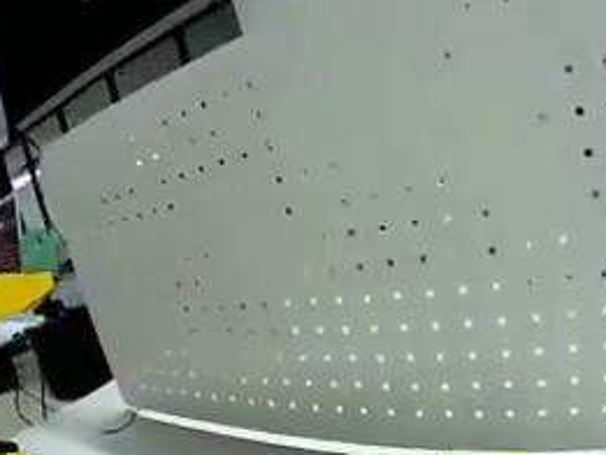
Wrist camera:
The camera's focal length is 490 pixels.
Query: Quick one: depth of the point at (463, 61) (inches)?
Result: Approx. 11.6 inches.
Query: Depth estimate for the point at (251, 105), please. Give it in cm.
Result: Approx. 38.3 centimeters.
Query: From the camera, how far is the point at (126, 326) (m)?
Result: Approx. 0.558 meters.
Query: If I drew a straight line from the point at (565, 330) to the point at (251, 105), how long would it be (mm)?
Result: Approx. 291 millimeters.
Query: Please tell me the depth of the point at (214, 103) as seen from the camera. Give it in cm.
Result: Approx. 40.0 centimeters.
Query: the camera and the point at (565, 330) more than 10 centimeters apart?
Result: Yes.
